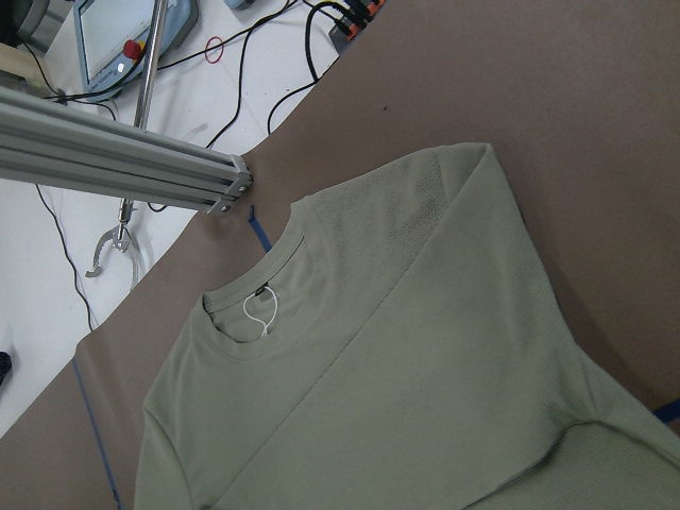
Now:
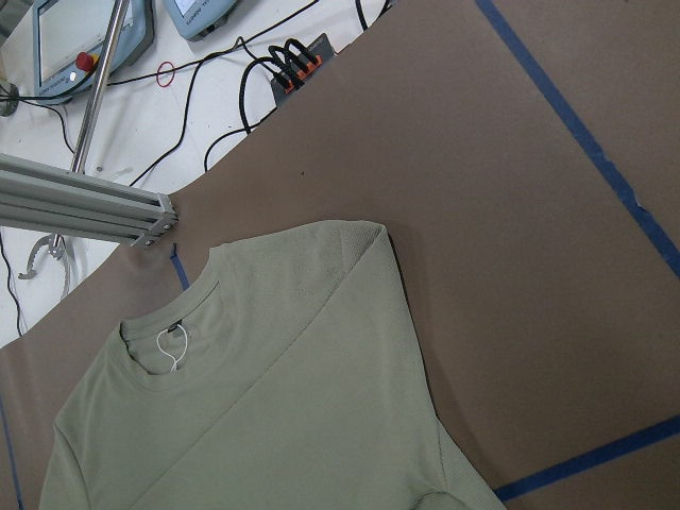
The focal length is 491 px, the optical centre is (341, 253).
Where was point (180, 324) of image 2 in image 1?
[267, 286]
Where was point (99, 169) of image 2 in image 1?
hidden
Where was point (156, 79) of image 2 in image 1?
[205, 56]
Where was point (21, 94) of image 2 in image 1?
[70, 94]
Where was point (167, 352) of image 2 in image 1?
[255, 317]
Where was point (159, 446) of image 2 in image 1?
[257, 415]
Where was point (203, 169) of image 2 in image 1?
[266, 133]
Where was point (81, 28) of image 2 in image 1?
[124, 18]
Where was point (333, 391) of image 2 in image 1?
[447, 330]
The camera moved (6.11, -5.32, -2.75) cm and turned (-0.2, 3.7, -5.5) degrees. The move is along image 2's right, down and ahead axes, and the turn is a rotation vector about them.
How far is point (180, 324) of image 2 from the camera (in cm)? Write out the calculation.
In image 1: (267, 286)
Lens distortion: small
Corrected for the turn = (267, 286) rotated by (0.2, -3.7, 5.5) degrees = (231, 276)
Parallax in x = 231 - 180 = 51 px
Pixels from centre = 231 - 341 = -110 px
Depth = (focal length * move right - pixels from centre * move ahead) / parallax = (491 * 6.11 - (-110) * (-2.75)) / 51 = (3000.01 - 302.5) / 51 = 2697.51 / 51 = 52.9 cm
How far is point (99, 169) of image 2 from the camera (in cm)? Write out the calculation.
In image 1: hidden, so can't triangulate
Depth: about 81.7 cm
